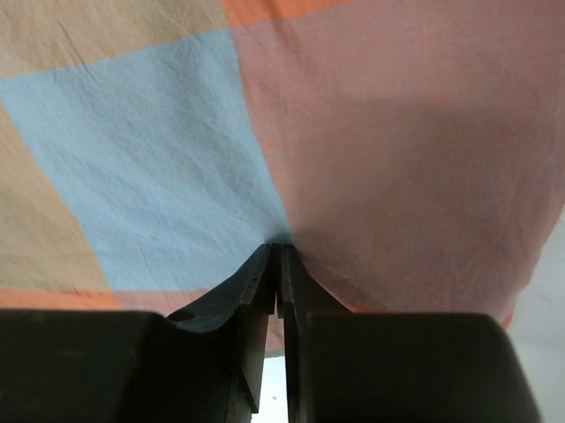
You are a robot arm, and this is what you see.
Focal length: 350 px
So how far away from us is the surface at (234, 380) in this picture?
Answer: 8.5 cm
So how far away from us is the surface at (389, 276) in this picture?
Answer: 13.5 cm
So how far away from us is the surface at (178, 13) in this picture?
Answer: 10.6 cm
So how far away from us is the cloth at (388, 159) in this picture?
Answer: 11.4 cm
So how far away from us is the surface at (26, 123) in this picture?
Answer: 13.6 cm
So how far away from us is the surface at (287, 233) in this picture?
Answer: 13.5 cm
